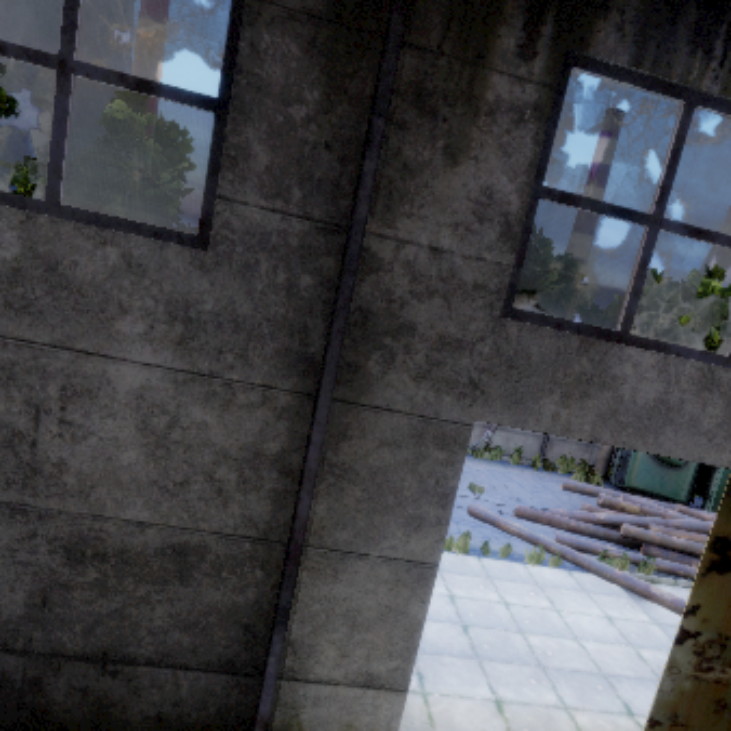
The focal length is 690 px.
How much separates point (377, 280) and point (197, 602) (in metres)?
3.18

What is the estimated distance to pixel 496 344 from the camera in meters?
5.87

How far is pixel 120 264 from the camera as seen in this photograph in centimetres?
554

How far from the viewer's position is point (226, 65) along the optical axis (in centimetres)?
547

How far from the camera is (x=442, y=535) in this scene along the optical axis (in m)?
6.08

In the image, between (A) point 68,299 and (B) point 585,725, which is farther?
(B) point 585,725

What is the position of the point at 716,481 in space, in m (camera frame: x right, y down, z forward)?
(10.00, 3.30, 18.73)

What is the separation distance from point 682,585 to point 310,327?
12.3 m

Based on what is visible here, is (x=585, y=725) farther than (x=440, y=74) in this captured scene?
Yes

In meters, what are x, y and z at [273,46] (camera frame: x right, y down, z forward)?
(-0.64, -2.28, 5.42)

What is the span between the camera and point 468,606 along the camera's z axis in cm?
1126

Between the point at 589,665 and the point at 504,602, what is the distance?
201 centimetres

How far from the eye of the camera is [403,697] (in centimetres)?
628

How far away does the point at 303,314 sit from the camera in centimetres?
570

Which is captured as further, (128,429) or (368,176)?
(128,429)

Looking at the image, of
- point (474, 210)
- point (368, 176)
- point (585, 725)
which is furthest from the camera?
point (585, 725)

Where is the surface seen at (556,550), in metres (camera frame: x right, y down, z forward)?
(4.18, 4.03, 14.39)

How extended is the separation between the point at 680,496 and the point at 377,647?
52.6 ft

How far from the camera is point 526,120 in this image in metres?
5.64

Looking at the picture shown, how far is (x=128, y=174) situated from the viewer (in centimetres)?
2345

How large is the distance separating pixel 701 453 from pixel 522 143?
10.5 ft

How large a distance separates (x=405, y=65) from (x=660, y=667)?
380 inches

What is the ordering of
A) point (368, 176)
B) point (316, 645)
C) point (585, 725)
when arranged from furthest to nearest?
1. point (585, 725)
2. point (316, 645)
3. point (368, 176)
